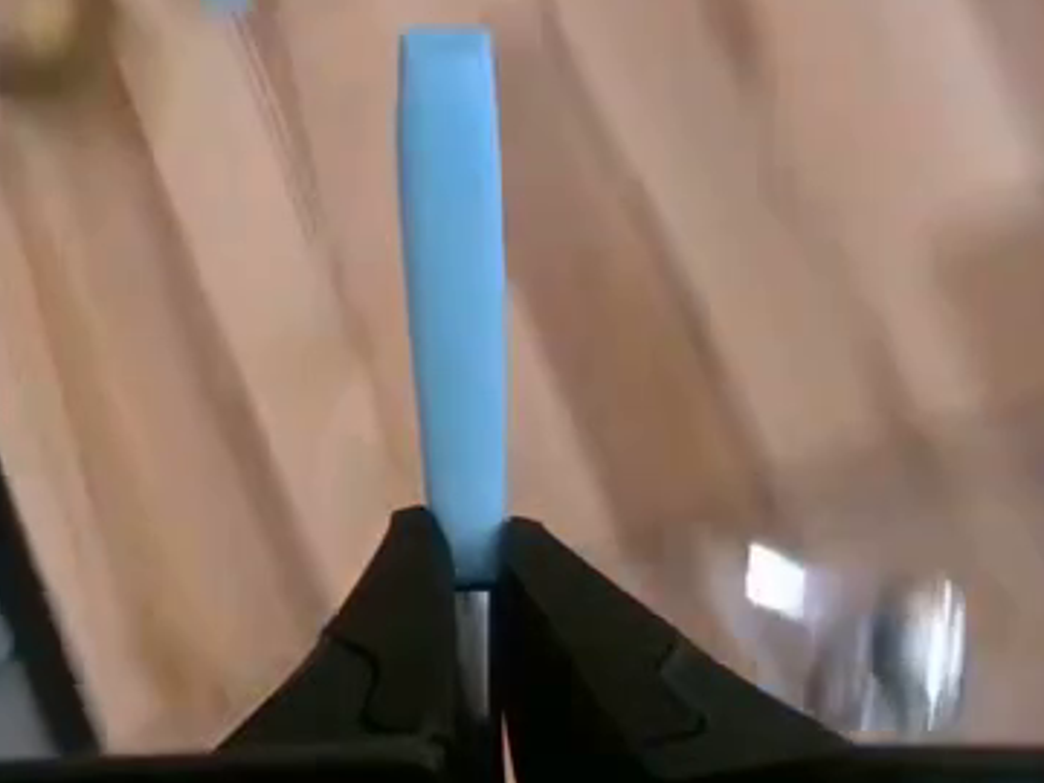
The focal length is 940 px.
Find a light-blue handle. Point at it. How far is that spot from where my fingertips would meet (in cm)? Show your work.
Where the fingertips would meet: at (495, 551), depth ≈ 10.9 cm
Light-blue handle: at (448, 131), depth ≈ 8.9 cm
Ahead = object depth - fingertip depth = 8.9 - 10.9 = -2.0 cm
Right of the fingertips ≈ -0.6 cm
Down from the fingertips ≈ -4.3 cm
Total distance = √(ahead² + right² + down²) = √((-2.0)² + (-0.6)² + (-4.3)²) = 4.8 cm
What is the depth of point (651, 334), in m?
0.258
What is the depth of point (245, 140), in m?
0.290
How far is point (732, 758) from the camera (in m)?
0.057
